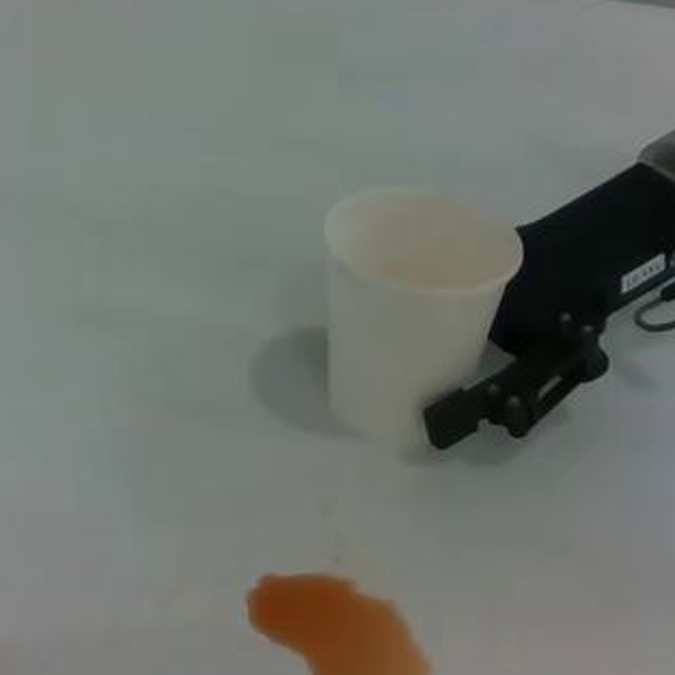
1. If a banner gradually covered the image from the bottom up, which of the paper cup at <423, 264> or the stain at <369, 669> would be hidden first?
The stain.
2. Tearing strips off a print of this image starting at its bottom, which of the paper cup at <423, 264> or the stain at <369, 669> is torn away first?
The stain.
